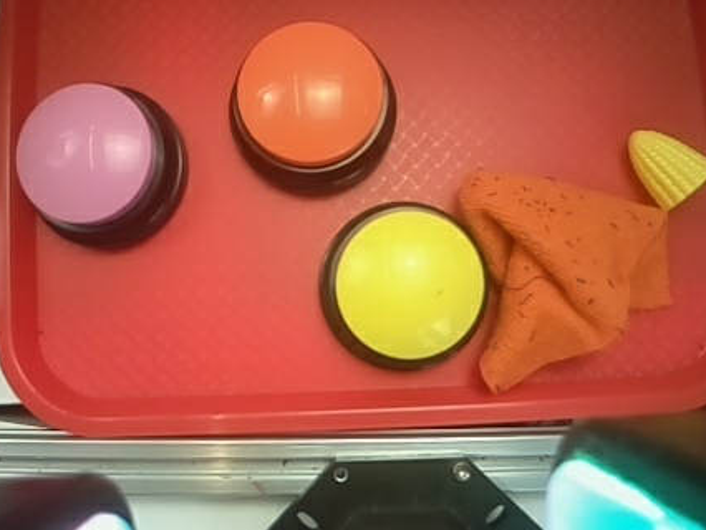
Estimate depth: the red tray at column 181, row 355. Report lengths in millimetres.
287
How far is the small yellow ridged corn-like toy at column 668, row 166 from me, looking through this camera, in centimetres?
28
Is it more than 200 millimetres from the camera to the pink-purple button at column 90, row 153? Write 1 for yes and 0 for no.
1
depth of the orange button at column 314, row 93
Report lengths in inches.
11
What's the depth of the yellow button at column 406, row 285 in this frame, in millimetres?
260
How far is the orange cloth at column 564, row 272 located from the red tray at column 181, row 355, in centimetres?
20
